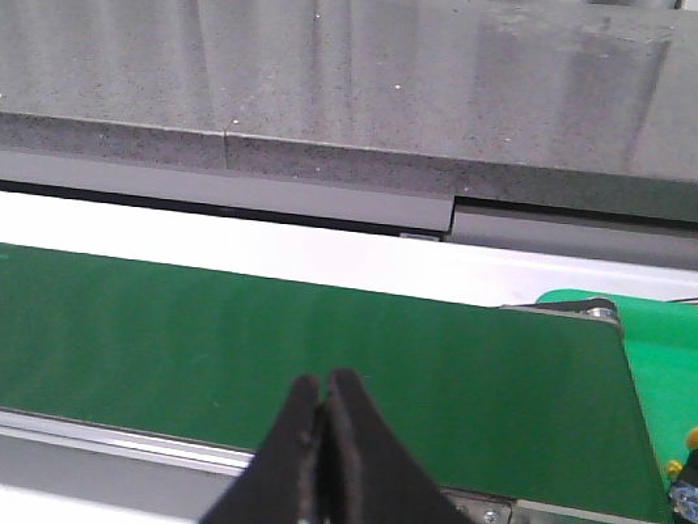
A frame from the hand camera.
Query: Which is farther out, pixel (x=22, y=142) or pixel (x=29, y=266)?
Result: pixel (x=22, y=142)
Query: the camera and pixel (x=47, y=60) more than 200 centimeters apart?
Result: no
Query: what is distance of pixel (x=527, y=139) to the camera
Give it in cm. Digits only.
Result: 61.3
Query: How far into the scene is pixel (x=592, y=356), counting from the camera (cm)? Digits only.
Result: 41.5
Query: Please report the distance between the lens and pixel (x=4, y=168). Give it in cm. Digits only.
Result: 66.2
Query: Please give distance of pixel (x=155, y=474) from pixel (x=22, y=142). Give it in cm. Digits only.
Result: 38.8
